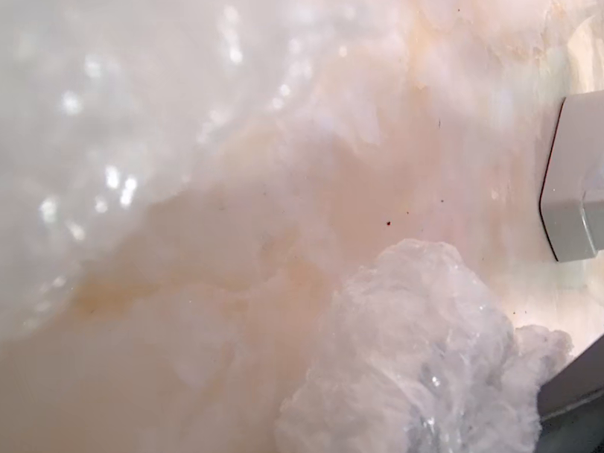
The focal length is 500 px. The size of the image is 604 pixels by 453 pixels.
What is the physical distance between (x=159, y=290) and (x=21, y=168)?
0.106 feet

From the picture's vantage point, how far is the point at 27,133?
0.323 feet

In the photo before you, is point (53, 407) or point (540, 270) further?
point (540, 270)

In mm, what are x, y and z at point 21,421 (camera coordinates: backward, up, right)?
(-93, -32, -48)

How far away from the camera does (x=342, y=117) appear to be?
162 millimetres

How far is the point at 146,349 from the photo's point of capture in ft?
0.360

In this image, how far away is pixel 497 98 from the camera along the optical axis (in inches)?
10.21

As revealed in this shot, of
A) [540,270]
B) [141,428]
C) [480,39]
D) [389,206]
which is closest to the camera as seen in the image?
[141,428]

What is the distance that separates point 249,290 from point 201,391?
0.026 metres

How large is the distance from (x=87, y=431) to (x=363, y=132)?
0.376 feet

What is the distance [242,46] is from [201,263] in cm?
5.3

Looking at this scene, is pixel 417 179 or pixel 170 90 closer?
pixel 170 90

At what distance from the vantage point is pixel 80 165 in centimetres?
10.4

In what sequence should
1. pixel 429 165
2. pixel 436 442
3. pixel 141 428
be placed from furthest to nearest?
pixel 429 165, pixel 141 428, pixel 436 442

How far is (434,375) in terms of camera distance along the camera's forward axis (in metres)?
0.095

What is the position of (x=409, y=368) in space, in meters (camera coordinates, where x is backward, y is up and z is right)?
(-0.095, -0.026, 0.022)

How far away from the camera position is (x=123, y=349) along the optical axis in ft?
0.349

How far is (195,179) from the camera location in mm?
121

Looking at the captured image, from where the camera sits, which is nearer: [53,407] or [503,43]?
[53,407]

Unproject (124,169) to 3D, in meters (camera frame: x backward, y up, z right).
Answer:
(-0.110, 0.010, -0.035)

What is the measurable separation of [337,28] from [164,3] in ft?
0.201

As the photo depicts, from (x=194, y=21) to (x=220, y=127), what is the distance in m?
0.022

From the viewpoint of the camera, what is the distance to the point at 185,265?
0.118 meters
